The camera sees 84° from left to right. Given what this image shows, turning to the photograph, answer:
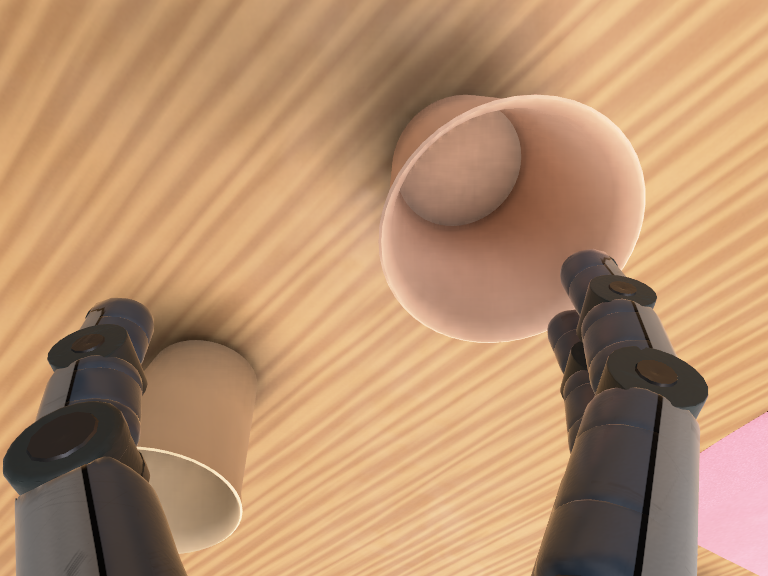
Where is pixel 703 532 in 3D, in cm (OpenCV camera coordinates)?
(30.8, 23.6, 40.9)

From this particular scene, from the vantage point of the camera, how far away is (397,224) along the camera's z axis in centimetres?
17.6

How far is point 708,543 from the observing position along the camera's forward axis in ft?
1.379

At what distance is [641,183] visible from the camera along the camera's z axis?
130 millimetres

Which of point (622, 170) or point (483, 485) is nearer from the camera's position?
point (622, 170)

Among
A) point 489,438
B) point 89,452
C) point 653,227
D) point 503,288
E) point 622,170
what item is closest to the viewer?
point 89,452

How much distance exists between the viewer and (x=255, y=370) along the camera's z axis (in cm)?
27.6

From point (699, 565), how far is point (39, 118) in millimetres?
659

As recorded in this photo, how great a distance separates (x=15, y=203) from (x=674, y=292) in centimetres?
36.9

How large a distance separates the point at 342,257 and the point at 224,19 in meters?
0.120

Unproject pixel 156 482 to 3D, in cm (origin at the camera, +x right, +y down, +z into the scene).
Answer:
(-13.2, 11.3, 24.6)

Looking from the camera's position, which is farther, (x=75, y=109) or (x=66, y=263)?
(x=66, y=263)

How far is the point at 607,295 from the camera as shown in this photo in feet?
0.301

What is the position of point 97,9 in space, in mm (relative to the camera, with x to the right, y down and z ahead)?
(-117, -114, 173)

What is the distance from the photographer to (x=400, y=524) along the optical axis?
376mm

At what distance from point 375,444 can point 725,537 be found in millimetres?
377

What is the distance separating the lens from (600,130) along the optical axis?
0.411 feet

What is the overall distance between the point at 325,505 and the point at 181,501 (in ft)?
0.477

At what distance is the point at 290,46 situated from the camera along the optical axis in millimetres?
183

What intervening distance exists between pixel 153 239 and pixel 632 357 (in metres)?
0.228

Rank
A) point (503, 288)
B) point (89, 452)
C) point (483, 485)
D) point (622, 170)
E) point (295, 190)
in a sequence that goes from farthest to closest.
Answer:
point (483, 485) → point (295, 190) → point (503, 288) → point (622, 170) → point (89, 452)

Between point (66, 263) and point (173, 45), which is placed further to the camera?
point (66, 263)

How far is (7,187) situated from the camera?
8.18 inches
